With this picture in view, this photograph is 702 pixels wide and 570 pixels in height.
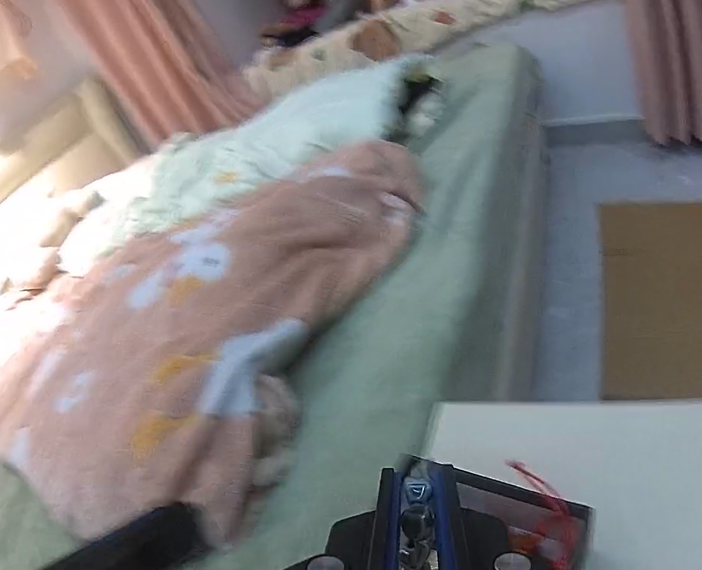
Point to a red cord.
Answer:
(563,527)

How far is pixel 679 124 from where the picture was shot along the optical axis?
1.167m

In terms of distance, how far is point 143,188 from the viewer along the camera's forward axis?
1.228 meters

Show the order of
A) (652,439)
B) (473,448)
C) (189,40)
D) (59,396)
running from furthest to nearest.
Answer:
1. (189,40)
2. (59,396)
3. (473,448)
4. (652,439)

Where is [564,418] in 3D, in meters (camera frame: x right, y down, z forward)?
(0.143, 0.087, 0.274)

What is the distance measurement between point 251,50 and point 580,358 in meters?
2.024

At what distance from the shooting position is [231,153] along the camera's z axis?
0.969 m

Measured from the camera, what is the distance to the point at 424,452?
312mm

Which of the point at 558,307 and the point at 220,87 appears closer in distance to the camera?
the point at 558,307

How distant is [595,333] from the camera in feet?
2.823

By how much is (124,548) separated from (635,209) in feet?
4.493

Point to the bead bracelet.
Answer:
(417, 559)

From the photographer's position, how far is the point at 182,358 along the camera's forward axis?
0.391 m

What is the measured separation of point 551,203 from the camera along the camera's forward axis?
1.303 meters

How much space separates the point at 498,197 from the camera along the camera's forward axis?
0.643m

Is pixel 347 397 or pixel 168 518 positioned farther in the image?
pixel 347 397

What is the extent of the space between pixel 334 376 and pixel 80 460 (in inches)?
10.41

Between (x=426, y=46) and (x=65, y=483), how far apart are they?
165.4 centimetres

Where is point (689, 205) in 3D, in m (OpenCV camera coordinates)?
(0.934, -0.270, 1.029)
